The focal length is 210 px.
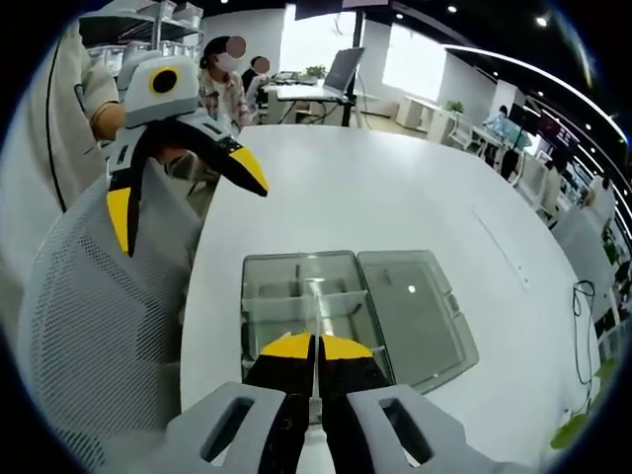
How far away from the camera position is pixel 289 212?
321mm

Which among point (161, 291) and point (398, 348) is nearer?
point (398, 348)

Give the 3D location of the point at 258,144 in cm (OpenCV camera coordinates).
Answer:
(-15.9, -26.3, 50.8)

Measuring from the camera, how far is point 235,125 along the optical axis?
1.035 metres

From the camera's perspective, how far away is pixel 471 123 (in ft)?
7.318

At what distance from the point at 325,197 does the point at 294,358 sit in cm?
30.7

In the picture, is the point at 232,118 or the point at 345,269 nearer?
the point at 345,269

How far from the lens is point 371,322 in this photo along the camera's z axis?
176mm

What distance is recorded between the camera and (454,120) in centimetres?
253.7

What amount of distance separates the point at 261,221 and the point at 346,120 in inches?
31.95

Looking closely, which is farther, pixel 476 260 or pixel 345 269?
pixel 476 260

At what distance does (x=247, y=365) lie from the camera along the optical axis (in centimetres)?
13.1

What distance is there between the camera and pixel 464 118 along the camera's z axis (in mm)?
2288

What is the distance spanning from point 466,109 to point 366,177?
6.117 meters

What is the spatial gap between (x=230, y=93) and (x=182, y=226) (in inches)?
43.80

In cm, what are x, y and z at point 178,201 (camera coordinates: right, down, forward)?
(-19.9, -5.7, 24.9)

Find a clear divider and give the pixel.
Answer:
[314, 297]

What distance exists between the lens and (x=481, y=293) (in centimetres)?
24.2
